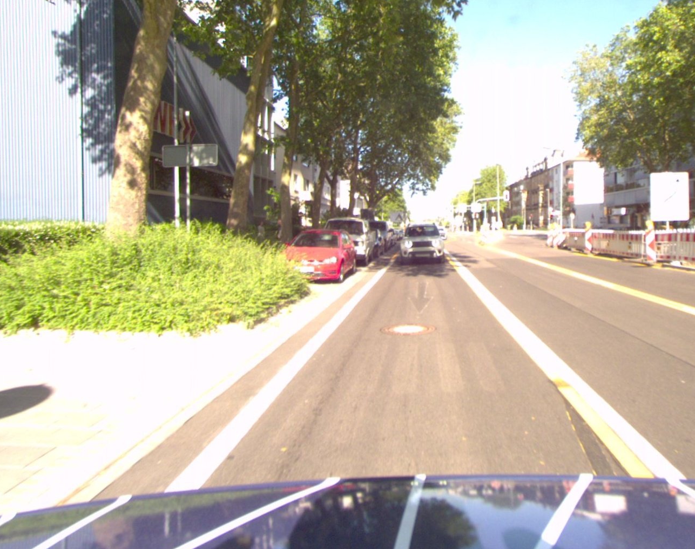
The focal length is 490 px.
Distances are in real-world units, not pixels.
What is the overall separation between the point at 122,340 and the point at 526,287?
906 centimetres

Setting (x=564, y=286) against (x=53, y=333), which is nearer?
(x=53, y=333)

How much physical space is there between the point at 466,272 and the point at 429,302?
6294 mm

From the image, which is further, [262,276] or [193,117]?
[193,117]

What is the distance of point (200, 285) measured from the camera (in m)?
8.50

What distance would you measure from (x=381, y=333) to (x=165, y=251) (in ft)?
12.9

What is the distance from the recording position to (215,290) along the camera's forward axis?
8436 mm

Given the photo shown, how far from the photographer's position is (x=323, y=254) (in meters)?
13.8

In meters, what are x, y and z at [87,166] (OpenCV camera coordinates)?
(-10.00, -4.34, 20.84)

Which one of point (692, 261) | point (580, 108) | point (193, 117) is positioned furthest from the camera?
point (580, 108)

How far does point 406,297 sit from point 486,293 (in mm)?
1954

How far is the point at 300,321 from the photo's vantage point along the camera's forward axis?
907 centimetres

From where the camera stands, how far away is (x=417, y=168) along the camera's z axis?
4644cm

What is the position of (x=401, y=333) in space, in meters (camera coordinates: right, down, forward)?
(0.90, 0.91, 7.75)

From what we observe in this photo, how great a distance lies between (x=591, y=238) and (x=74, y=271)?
65.4 ft

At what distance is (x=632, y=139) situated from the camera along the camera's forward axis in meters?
38.8

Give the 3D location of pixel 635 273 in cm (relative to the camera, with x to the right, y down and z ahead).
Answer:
(866, 2, 1360)

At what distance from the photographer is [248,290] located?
28.1 feet

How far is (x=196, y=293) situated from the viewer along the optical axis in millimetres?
8082

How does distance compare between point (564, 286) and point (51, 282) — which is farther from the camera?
point (564, 286)

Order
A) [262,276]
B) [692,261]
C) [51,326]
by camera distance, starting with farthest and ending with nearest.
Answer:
[692,261] > [262,276] > [51,326]

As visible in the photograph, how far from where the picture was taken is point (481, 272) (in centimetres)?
1608

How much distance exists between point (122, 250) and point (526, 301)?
750 cm
